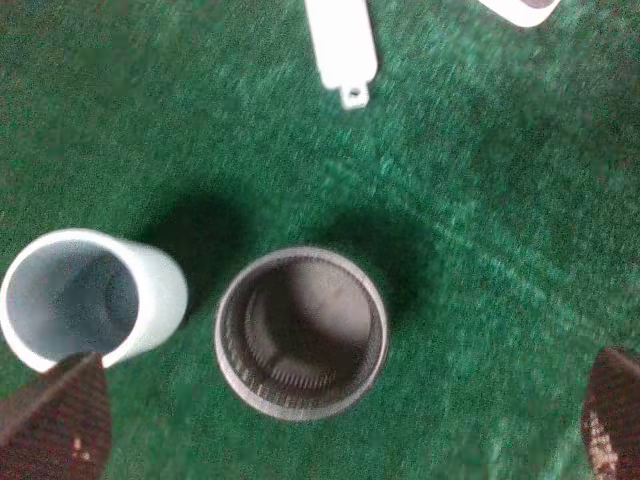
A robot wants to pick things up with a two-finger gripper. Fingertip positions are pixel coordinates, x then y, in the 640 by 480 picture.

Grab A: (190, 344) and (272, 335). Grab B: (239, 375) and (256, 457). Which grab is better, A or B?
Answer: A

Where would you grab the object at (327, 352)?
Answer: [[228, 274], [390, 287]]

